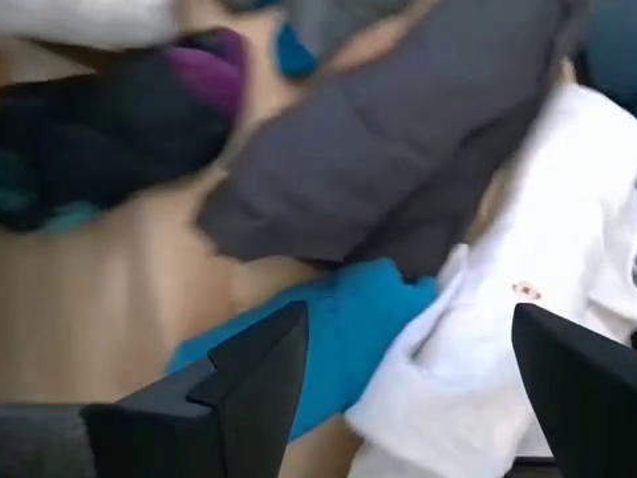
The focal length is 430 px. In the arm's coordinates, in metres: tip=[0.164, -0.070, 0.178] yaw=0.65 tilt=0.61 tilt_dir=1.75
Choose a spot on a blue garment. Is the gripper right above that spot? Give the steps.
Blue garment: at (328, 333)
Spot straight below the gripper: (321, 322)
Gap right in the image ≈ 0.004 m
Gap up in the image ≈ -0.007 m
Image right, in the arm's axes = (cos(yaw), sin(yaw)) = (cos(0.65), sin(0.65)) = (0.796, 0.605)
Image up, in the arm's axes = (-sin(yaw), cos(yaw)) = (-0.605, 0.796)
Move = gap right × image right + gap up × image up = 0.004 × (0.796, 0.605) + (-0.007) × (-0.605, 0.796) = (0.007, -0.003) m
New position = tip + move = (0.164, -0.070) + (0.007, -0.003) = (0.171, -0.073) m
Length of the move = √(0.007² + (-0.003)²) = 0.008 m
Lined up (within 0.02 m)? 0.008 < 0.02, so yes
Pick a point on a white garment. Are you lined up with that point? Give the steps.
White garment: at (504, 260)
Spot straight below the gripper: (321, 322)
Gap right in the image ≈ 0.109 m
Gap up in the image ≈ 0.035 m
Image right, in the arm's axes = (cos(yaw), sin(yaw)) = (cos(0.65), sin(0.65)) = (0.796, 0.605)
Image up, in the arm's axes = (-sin(yaw), cos(yaw)) = (-0.605, 0.796)
Move = gap right × image right + gap up × image up = 0.109 × (0.796, 0.605) + 0.035 × (-0.605, 0.796) = (0.066, 0.094) m
New position = tip + move = (0.164, -0.070) + (0.066, 0.094) = (0.230, 0.024) m
Length of the move = √(0.066² + 0.094²) = 0.115 m
Lined up (within 0.02 m)? 0.115 ≥ 0.02, so no
